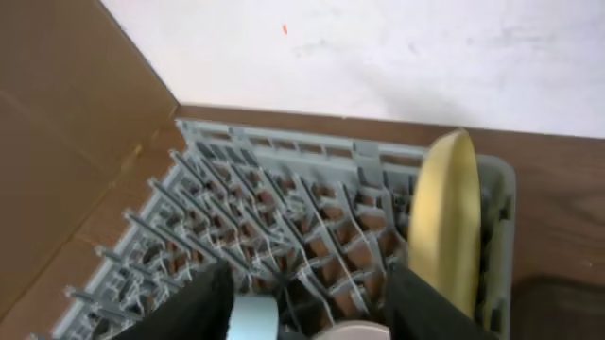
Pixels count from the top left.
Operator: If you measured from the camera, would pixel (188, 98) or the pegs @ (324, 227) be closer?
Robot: pegs @ (324, 227)
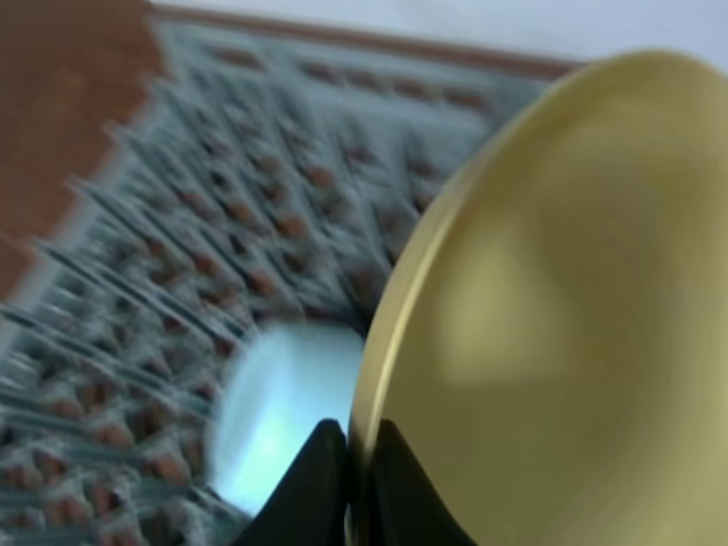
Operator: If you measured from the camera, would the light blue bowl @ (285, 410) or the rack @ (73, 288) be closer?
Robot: light blue bowl
